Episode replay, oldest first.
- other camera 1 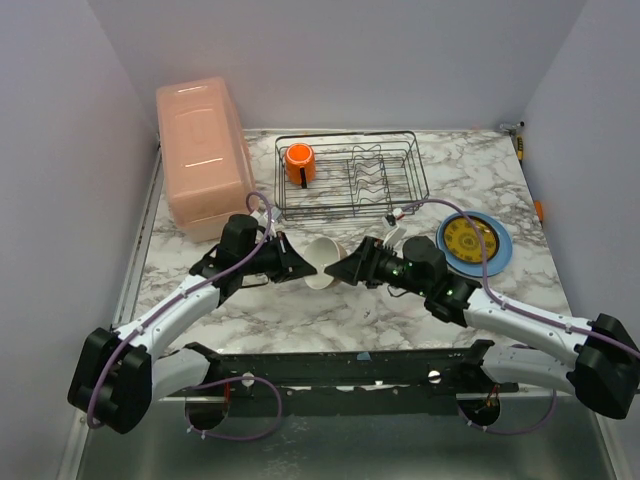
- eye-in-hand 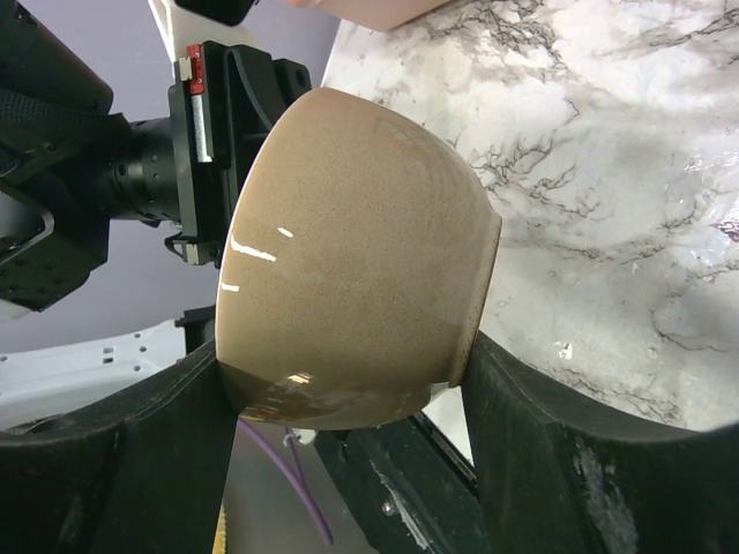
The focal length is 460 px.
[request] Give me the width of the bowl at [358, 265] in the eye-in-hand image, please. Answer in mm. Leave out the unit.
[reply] 70
